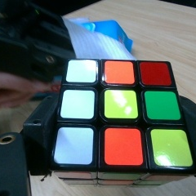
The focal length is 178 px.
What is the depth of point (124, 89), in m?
0.08
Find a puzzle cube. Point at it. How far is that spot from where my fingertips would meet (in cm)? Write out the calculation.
Where the fingertips would meet: pixel (110, 111), depth ≈ 11.2 cm
Puzzle cube: pixel (119, 113), depth ≈ 7.8 cm
Forward = object depth − fingertip depth = 7.8 − 11.2 = -3.4 cm
Right of the fingertips ≈ 0.1 cm
Down from the fingertips ≈ -0.1 cm
Distance = √(forward² + right² + down²) = √((-3.4)² + 0.1² + (-0.1)²) = 3.4 cm
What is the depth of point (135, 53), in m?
0.33
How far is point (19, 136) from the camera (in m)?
0.07
